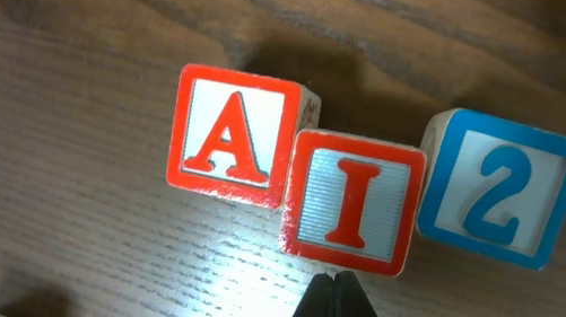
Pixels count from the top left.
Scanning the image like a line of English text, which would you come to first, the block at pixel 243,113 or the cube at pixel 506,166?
the block
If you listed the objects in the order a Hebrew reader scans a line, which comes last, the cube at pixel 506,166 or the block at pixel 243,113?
the block
